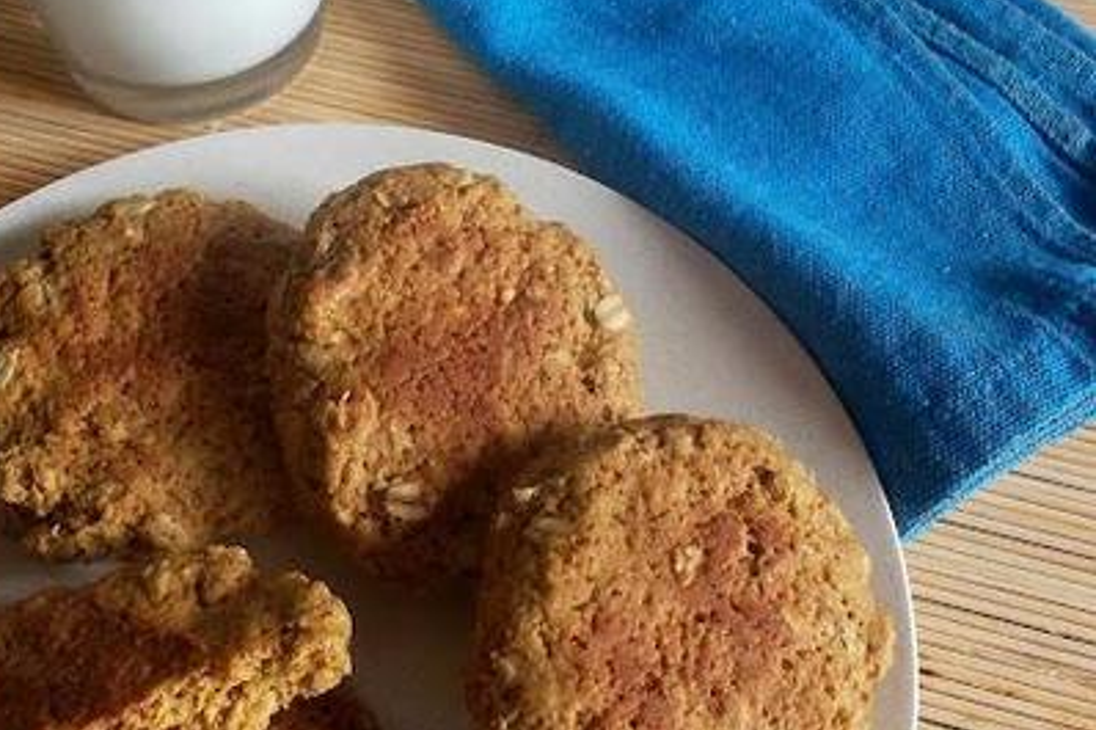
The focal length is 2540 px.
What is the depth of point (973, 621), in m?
0.42
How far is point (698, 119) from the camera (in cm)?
46.3
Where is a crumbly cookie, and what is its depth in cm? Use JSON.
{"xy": [673, 659], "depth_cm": 37.0}
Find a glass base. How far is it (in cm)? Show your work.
Position in the image: (207, 89)
Edge pixels: (103, 106), (312, 53)
Size in pixels = √((312 - 103)² + (106 - 53)²) = 216 px
True size ≈ 4.0 cm
Depth = focal length × true size / size in pixels = 2540 × 4.0 / 216 = 47.0 cm
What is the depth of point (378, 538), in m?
0.39
